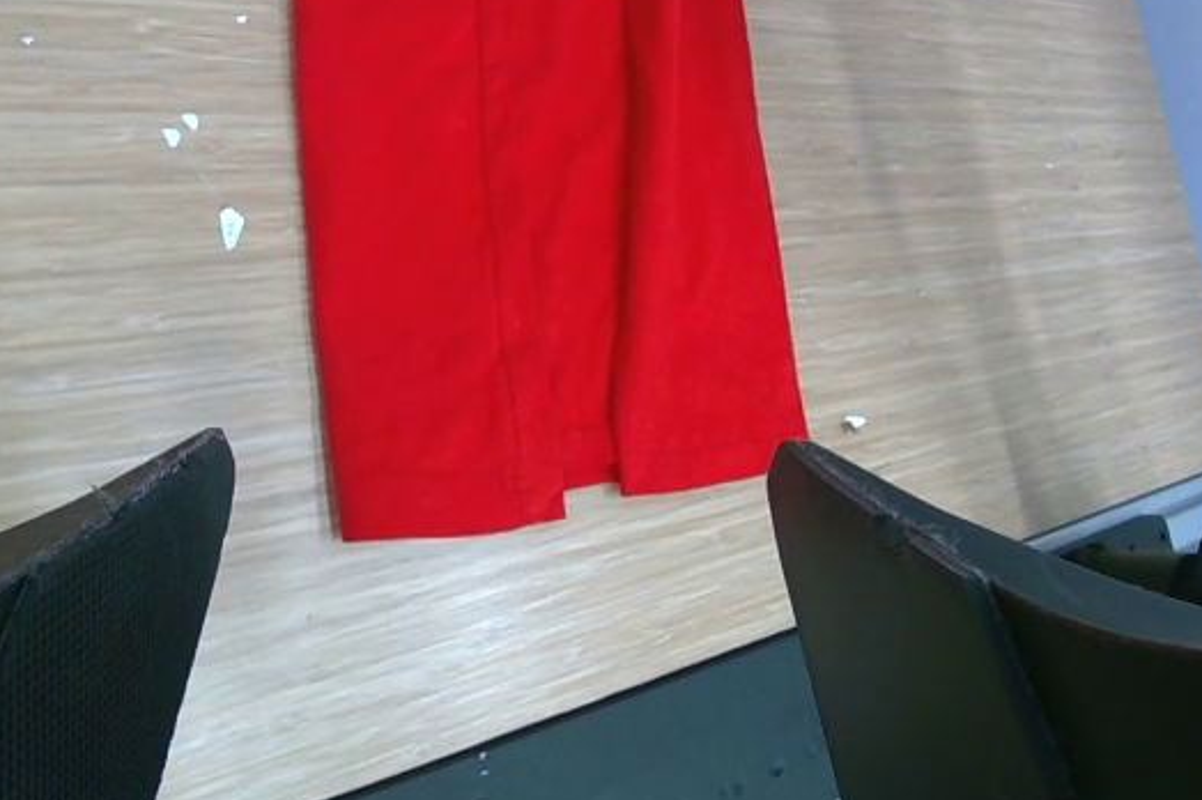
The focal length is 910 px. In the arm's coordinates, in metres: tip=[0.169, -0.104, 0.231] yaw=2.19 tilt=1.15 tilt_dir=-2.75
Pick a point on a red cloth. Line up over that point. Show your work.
Red cloth: at (550, 300)
Going straight down, the gripper lands at: (243, 502)
Offset right in the picture ≈ 0.131 m
Offset up in the picture ≈ 0.094 m
Picture right, in the arm's axes = (cos(yaw), sin(yaw)) = (cos(2.19), sin(2.19)) = (-0.580, 0.814)
Picture up, in the arm's axes = (-sin(yaw), cos(yaw)) = (-0.814, -0.580)
Move = offset right × picture right + offset up × picture up = 0.131 × (-0.580, 0.814) + 0.094 × (-0.814, -0.580) = (-0.152, 0.052) m
Target = tip + move = (0.169, -0.104) + (-0.152, 0.052) = (0.017, -0.052) m
Distance to move = √((-0.152)² + 0.052²) = 0.161 m
Lined up to begin with (within 0.02 m)? 0.161 ≥ 0.02, so no
